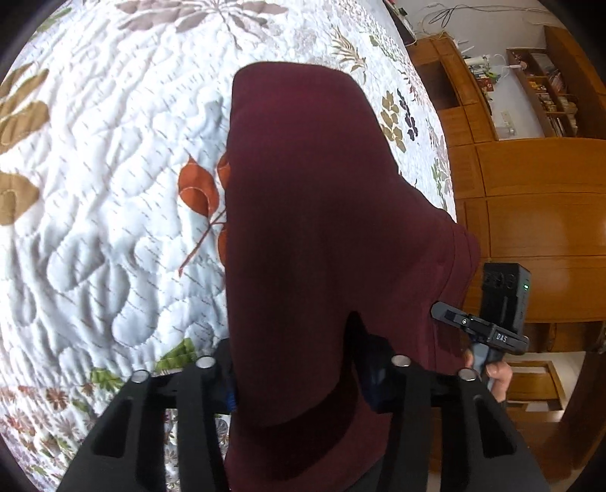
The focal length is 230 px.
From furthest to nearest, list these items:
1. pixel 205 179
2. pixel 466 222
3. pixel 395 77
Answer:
1. pixel 466 222
2. pixel 395 77
3. pixel 205 179

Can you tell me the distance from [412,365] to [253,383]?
6.0cm

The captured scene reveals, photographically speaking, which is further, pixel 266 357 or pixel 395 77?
pixel 395 77

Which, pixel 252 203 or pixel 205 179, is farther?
pixel 205 179

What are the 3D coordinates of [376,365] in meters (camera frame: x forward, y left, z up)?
(0.078, -0.028, -0.040)

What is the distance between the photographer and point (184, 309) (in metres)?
0.096

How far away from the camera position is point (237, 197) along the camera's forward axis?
8.5 cm

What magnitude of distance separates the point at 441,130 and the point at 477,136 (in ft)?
3.424

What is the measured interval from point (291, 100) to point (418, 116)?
1.248 feet

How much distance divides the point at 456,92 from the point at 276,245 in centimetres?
191.5

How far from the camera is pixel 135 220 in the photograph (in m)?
0.079

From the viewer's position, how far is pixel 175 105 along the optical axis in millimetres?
87

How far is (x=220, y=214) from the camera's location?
0.359ft

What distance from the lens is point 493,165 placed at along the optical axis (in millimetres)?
993

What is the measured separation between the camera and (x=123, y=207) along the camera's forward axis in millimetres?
75

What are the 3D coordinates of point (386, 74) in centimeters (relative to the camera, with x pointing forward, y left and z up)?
(26.2, -13.0, 28.6)

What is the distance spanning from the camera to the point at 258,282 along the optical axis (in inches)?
3.26
